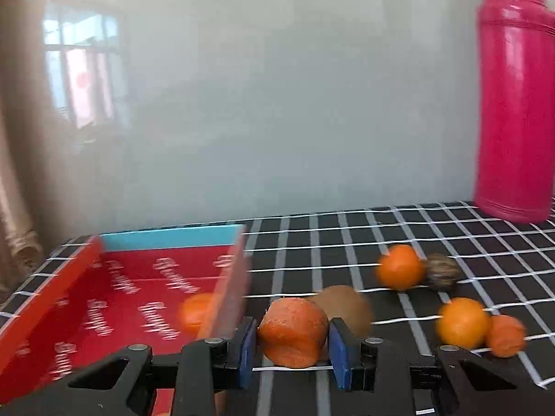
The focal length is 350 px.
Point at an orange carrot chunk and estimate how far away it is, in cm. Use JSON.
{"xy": [294, 331], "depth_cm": 13.0}
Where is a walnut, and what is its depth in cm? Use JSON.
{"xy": [443, 270], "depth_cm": 30.2}
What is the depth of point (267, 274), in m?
0.367
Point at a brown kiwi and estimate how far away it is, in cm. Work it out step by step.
Position in the image: (350, 307)
Edge pixels: (321, 290), (372, 324)
Apparent span = sqrt((372 - 321)**2 + (324 - 290)**2) = 61 px
Physical span ~ 4.4 cm
Depth = focal length * physical span / apparent span = 350 * 4.4 / 61 = 25.2 cm
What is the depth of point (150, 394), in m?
0.083
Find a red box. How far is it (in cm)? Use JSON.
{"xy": [39, 307], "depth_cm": 23.7}
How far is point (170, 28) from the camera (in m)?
0.419
